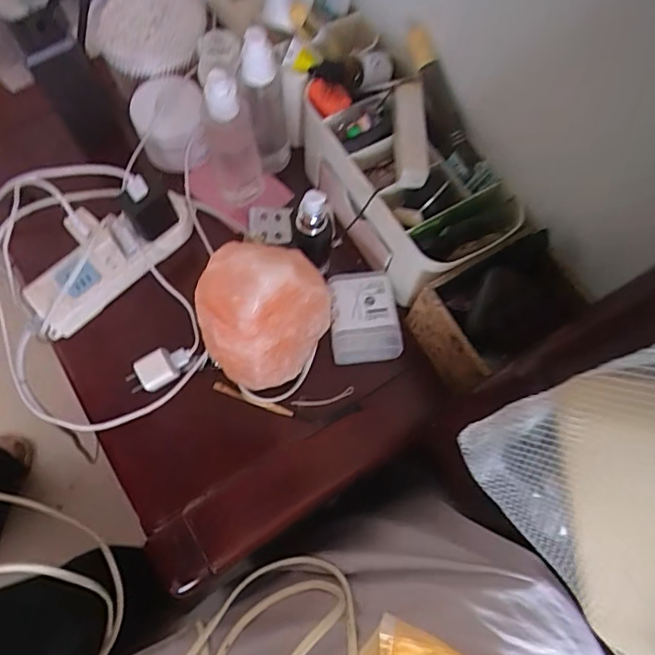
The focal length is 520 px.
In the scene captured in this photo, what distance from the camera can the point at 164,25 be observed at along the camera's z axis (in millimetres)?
560

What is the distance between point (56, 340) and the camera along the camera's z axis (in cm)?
52.6

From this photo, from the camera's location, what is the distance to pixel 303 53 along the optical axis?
504 mm

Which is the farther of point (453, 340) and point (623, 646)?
point (453, 340)

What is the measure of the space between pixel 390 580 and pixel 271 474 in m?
0.140

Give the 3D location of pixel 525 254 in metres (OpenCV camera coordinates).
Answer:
(0.173, -0.063, 0.457)

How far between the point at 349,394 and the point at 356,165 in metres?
0.218

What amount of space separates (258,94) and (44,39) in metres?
0.205

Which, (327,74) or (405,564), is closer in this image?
(405,564)

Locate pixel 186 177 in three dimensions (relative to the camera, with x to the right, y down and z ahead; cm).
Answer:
(-15.7, -16.7, 58.6)

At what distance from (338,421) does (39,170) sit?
0.346 meters

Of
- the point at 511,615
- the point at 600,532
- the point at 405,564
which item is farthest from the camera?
the point at 405,564

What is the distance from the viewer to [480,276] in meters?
0.460

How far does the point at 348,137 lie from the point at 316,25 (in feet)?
0.368

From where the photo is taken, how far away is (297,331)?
16.86 inches

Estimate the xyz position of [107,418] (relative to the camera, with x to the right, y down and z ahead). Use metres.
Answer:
(-0.210, 0.087, 0.499)

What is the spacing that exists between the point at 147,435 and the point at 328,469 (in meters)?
0.176

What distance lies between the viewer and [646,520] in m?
0.229

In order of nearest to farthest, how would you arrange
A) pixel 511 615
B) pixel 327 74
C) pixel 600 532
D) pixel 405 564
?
pixel 600 532 → pixel 511 615 → pixel 405 564 → pixel 327 74

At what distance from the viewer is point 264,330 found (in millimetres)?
388

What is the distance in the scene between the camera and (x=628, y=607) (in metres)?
0.257

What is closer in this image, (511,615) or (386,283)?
(511,615)

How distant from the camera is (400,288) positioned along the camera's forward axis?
0.527 meters
